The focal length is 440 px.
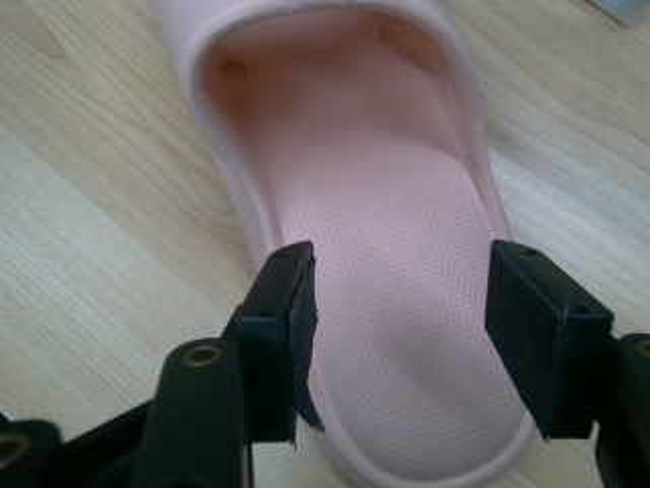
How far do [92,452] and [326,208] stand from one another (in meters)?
0.104

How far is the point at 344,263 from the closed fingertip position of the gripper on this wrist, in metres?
0.039

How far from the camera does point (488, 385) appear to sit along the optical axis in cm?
13.7

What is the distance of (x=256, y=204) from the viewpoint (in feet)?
0.482

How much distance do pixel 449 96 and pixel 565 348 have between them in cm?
10.6

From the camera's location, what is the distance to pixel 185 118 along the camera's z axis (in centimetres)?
19.6

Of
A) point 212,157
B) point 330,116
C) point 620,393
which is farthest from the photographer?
point 212,157

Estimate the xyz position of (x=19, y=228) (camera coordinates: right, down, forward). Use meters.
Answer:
(-0.126, -0.006, 0.194)

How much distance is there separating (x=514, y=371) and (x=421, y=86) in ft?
0.382

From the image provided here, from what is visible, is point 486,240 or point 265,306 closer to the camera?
point 265,306

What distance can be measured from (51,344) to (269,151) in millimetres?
116

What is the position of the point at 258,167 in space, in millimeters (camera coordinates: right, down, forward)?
(-22, -26, 153)

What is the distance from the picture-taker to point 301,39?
0.180m

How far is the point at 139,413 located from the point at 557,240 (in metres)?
0.163

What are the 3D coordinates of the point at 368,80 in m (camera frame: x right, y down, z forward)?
(0.017, -0.064, 0.171)

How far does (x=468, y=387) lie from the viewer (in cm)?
13.7

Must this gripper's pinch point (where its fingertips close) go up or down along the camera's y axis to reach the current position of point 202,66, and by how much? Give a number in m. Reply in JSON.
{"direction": "up", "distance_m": 0.051}

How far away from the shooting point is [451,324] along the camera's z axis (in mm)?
140

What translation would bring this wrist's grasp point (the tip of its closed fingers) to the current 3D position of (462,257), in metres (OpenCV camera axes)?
(0.027, -0.002, 0.033)

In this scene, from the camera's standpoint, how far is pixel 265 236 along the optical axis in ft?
0.491

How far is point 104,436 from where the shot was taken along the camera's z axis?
0.065m

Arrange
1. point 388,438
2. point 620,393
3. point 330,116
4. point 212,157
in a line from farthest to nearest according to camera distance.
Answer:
point 212,157, point 330,116, point 388,438, point 620,393

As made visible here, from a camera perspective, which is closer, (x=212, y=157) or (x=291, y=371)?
(x=291, y=371)

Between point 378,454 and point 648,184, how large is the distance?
15.4cm

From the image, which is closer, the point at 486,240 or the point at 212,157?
the point at 486,240

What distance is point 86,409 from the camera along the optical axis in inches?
7.02

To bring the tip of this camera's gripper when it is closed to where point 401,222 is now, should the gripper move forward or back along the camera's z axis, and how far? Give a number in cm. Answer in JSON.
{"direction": "forward", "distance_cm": 3.8}
